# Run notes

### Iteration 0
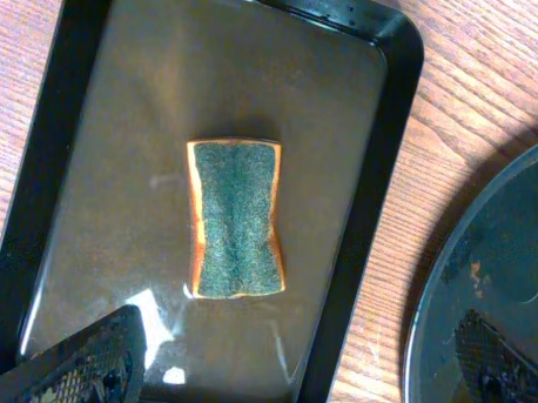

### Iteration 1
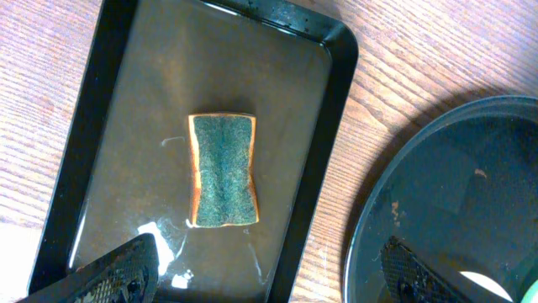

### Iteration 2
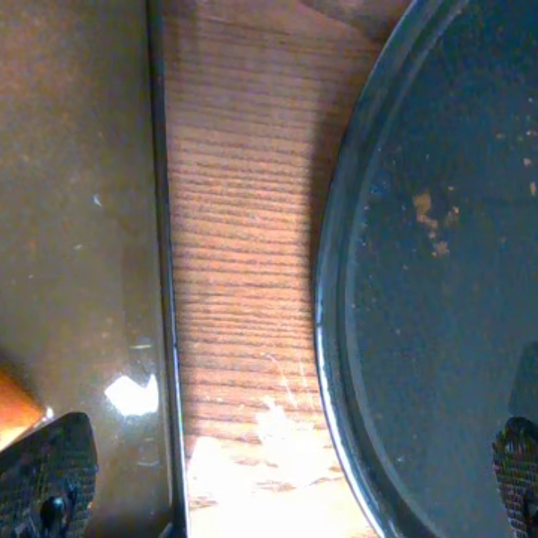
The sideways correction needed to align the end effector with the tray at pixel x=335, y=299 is 15 millimeters to the right.
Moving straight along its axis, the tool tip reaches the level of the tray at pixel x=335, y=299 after 85 millimeters.
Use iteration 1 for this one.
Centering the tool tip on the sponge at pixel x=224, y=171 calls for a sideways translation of 37 millimeters to the left.
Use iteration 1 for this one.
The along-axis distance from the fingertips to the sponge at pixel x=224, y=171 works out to 123 millimeters.
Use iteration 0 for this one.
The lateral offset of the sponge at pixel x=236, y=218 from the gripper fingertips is 37 millimeters to the left.
